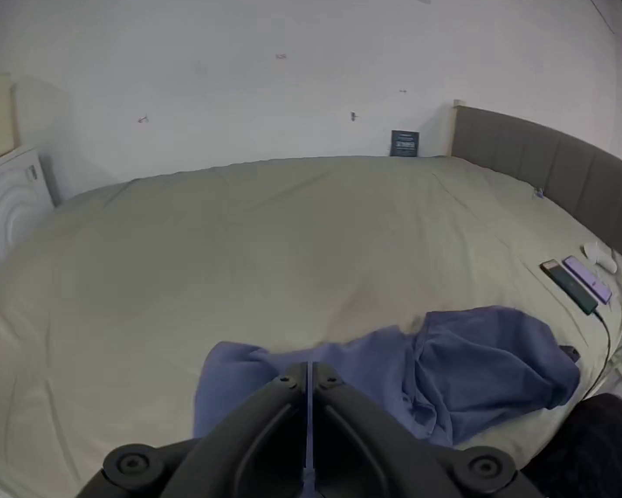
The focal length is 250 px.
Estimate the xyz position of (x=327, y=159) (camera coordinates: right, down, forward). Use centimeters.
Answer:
(6.9, -38.9, 103.0)

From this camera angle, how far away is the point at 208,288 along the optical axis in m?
0.339

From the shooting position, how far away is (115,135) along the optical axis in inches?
33.91

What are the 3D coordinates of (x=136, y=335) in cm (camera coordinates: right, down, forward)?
(-22.8, 11.0, 25.9)

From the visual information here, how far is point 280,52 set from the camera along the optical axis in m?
0.859

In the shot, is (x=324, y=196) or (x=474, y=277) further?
(x=324, y=196)

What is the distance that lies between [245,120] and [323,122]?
357 mm

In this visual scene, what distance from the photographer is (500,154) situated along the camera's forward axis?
874 mm

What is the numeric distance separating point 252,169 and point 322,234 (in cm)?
58.3

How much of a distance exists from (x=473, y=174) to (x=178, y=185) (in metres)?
1.149

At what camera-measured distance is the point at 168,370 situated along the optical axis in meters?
0.225

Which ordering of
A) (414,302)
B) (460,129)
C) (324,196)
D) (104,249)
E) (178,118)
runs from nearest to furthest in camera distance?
(414,302) < (104,249) < (324,196) < (178,118) < (460,129)

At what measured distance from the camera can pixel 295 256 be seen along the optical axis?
0.405m

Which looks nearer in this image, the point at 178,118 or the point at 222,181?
the point at 222,181

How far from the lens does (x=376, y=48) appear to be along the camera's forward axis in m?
0.906

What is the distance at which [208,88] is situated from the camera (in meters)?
0.881

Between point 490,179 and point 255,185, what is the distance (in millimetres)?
918

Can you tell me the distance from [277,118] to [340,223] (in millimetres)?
782

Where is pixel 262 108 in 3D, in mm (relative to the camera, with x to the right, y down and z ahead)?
(-216, -623, 983)

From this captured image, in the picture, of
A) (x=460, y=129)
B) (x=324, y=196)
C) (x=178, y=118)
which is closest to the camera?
(x=324, y=196)

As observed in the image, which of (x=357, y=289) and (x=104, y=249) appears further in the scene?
(x=104, y=249)

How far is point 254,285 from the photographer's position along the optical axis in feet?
1.138

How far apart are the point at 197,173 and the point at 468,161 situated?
1.303 m
